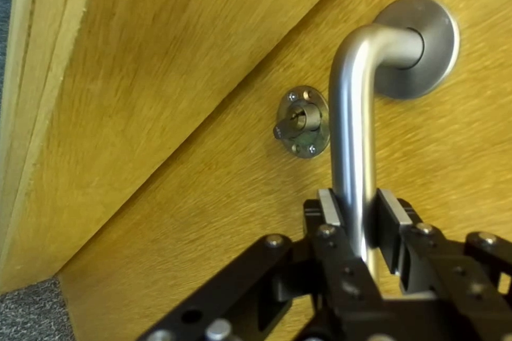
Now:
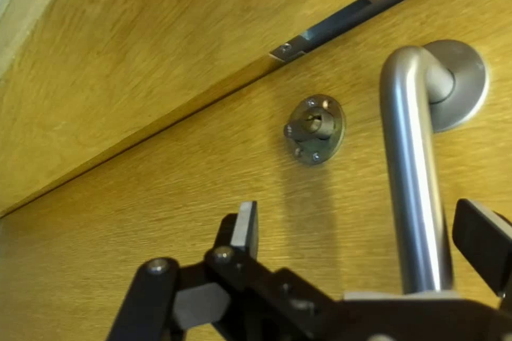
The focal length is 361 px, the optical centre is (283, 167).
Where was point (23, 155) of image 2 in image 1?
[71, 213]
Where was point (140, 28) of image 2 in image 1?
[139, 85]
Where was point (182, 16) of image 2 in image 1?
[173, 62]
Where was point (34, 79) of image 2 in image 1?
[62, 154]
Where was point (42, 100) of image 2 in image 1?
[75, 167]
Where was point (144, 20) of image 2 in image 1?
[141, 78]
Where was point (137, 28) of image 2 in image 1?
[137, 85]
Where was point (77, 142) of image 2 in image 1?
[113, 189]
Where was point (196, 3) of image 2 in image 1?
[182, 49]
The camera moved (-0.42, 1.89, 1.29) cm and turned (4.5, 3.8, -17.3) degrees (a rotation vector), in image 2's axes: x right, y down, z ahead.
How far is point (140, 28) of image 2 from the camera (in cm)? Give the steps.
In image 1: (139, 85)
Lens distortion: small
With the camera's turn undone = (139, 85) rotated by (-4.5, -3.8, 17.3) degrees = (141, 69)
Parallax in y = 69 − 28 = 41 px
Pixels from centre = 69 − 167 = -98 px
Depth = (focal length × move down − pixels from centre × move ahead) ÷ parallax = (361 × 1.89 − (-98) × 1.29) ÷ 41 = (682.29 − (-126.42)) ÷ 41 = 808.71 ÷ 41 = 19.7 cm
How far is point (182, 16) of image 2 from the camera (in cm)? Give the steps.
In image 1: (173, 62)
Lens distortion: small
With the camera's turn undone = (173, 62) rotated by (-4.5, -3.8, 17.3) degrees = (182, 59)
Parallax in y = 59 − 16 = 43 px
Pixels from centre = 59 − 167 = -108 px
Depth = (focal length × move down − pixels from centre × move ahead) ÷ parallax = (361 × 1.89 − (-108) × 1.29) ÷ 43 = (682.29 − (-139.32)) ÷ 43 = 821.61 ÷ 43 = 19.1 cm
